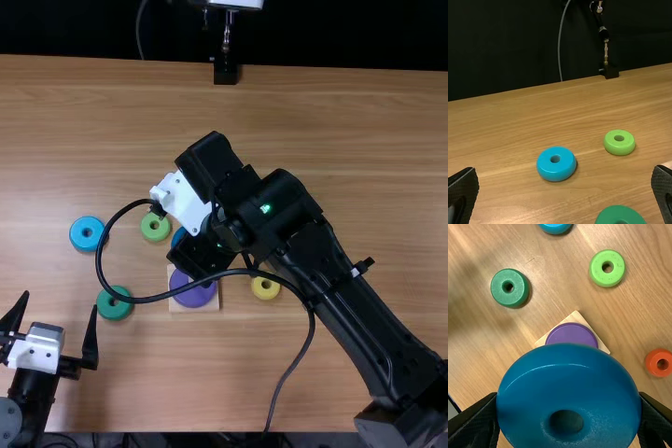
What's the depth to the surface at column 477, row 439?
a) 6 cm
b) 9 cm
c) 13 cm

a

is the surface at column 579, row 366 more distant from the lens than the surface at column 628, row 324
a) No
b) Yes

a

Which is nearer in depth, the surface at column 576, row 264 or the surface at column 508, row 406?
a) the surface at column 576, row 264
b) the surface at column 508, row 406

b

